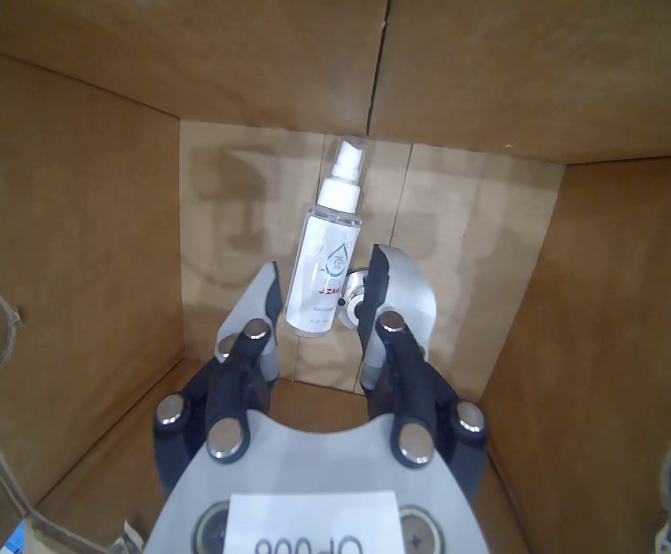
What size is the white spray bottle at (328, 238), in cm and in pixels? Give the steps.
Physical span: about 14.1 cm
Edges: (304, 336), (354, 137)
Apparent span = sqrt((354 - 304)^2 + (336 - 137)^2) = 205 px
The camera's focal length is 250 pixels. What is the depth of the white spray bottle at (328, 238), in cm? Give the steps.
Depth = focal length * physical span / apparent span = 250 * 14.1 / 205 = 17.2 cm
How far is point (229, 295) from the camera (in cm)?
22.9
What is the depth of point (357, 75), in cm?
8.6
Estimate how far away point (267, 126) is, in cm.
17.9
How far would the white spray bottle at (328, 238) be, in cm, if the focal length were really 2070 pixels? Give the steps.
Depth = focal length * physical span / apparent span = 2070 * 14.1 / 205 = 142.4 cm
